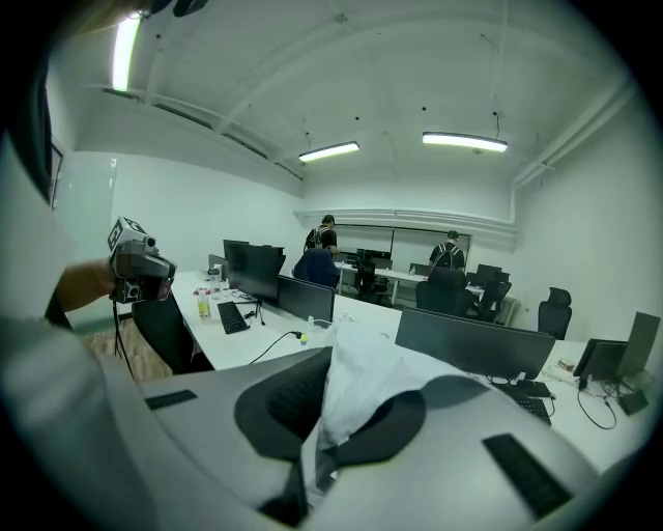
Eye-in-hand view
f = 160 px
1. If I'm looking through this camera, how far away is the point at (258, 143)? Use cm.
Approximately 282.1 cm.
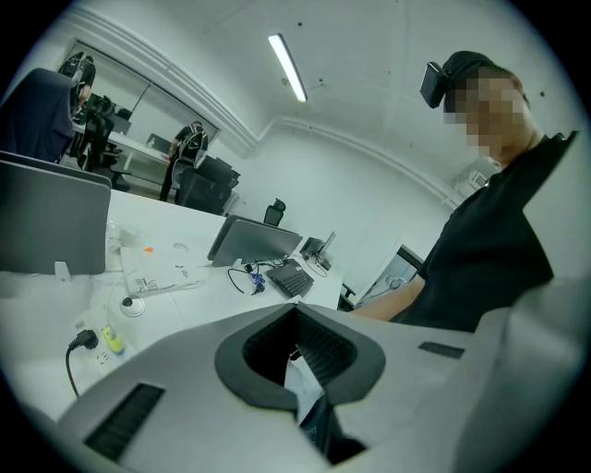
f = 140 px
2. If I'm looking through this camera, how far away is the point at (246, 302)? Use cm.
Approximately 51.3 cm.
